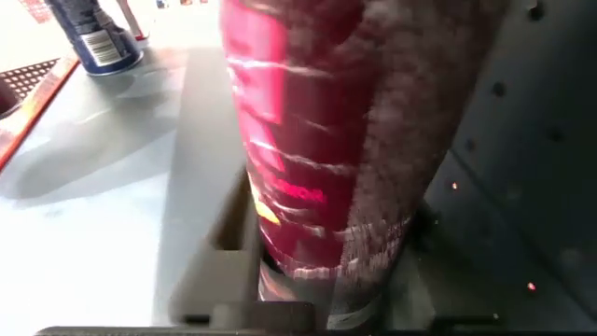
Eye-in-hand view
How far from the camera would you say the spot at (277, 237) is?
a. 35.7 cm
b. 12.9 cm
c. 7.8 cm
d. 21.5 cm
c. 7.8 cm
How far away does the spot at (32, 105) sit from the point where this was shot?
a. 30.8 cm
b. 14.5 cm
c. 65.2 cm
a. 30.8 cm
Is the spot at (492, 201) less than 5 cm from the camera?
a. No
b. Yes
a. No
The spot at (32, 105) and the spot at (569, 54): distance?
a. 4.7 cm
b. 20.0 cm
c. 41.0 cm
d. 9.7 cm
c. 41.0 cm
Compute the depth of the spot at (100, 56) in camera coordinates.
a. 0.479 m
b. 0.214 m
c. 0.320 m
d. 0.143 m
c. 0.320 m
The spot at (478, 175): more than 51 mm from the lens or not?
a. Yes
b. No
a. Yes
